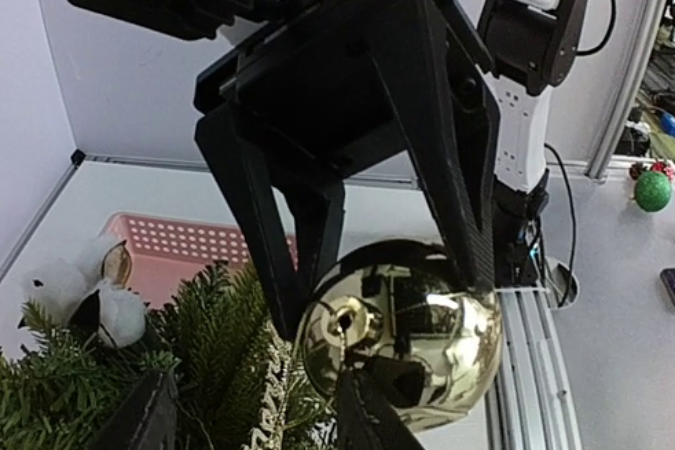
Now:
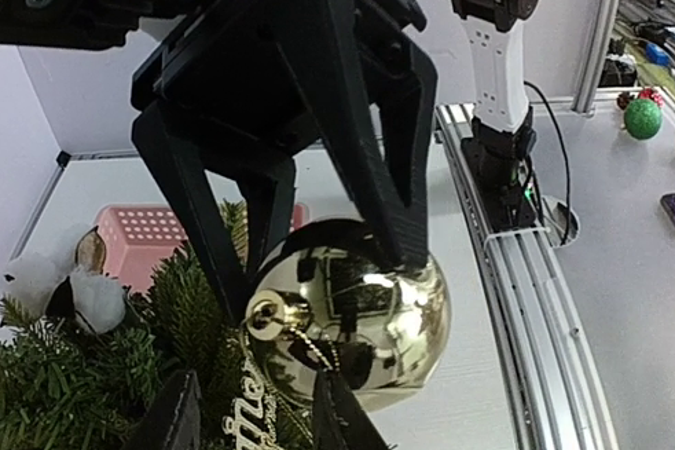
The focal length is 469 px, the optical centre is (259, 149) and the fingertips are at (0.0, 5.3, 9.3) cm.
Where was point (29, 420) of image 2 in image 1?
[51, 429]
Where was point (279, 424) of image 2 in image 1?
out of view
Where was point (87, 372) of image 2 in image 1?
[107, 386]
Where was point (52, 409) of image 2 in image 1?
[74, 420]
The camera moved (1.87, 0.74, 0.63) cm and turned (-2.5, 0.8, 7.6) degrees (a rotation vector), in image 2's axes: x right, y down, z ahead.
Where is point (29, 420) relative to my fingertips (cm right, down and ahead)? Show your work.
Same point in image 1: (51, 429)
Lens distortion: too large to triangulate
Depth by eye ≈ 13.3 cm
Right of the camera ≈ -8.2 cm
Down from the camera ≈ 9.6 cm
Offset = (right, down, depth) - fingertips = (-8.2, 9.6, 13.3) - (0.0, 5.3, 9.3) = (-8.2, 4.3, 4.0) cm
If I closed now, would that point be between the fingertips? no
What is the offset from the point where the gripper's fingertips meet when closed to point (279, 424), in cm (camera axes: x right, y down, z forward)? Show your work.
Same point in image 1: out of view, so can't triangulate
Depth by eye ≈ 19.4 cm
Right of the camera ≈ 0.9 cm
Down from the camera ≈ 12.9 cm
Offset = (right, down, depth) - fingertips = (0.9, 12.9, 19.4) - (0.0, 5.3, 9.3) = (0.9, 7.6, 10.1) cm
If I closed now, would that point be between the fingertips? no
